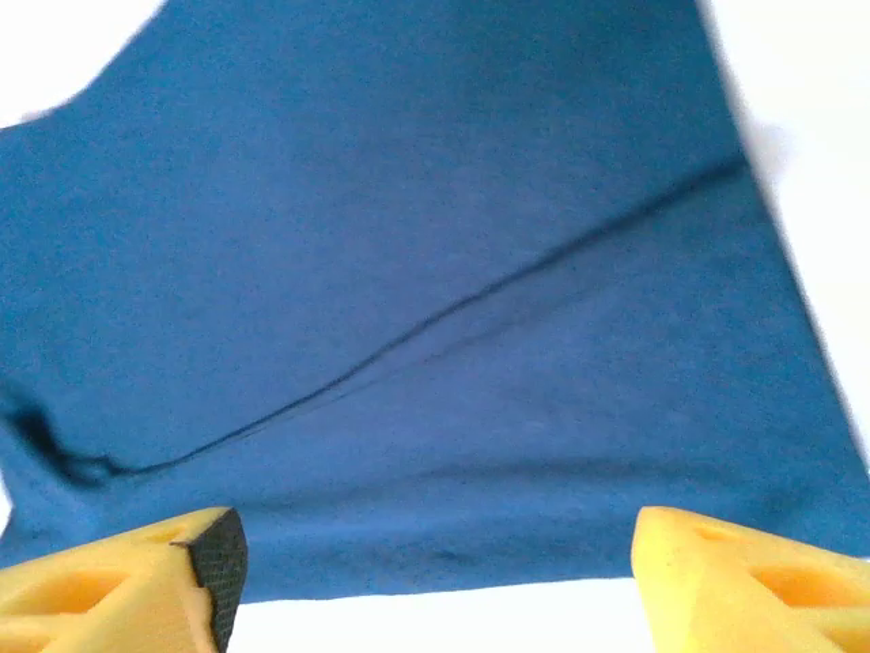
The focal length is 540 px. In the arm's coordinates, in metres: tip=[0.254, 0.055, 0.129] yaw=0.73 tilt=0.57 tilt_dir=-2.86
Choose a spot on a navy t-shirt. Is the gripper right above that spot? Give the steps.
Navy t-shirt: at (415, 282)
Spot straight below the gripper: (598, 372)
Error right in the image ≈ -0.076 m
Error up in the image ≈ 0.028 m
Image right, in the arm's axes = (cos(yaw), sin(yaw)) = (cos(0.73), sin(0.73)) = (0.745, 0.667)
Image up, in the arm's axes = (-sin(yaw), cos(yaw)) = (-0.667, 0.745)
Move = error right · image right + error up · image up = -0.076 · (0.745, 0.667) + 0.028 · (-0.667, 0.745) = (-0.075, -0.030) m
Goal = tip + move = (0.254, 0.055) + (-0.075, -0.030) = (0.179, 0.025) m
Distance to move = √((-0.075)² + (-0.030)²) = 0.081 m
Lined up (within 0.02 m)? 0.081 ≥ 0.02, so no
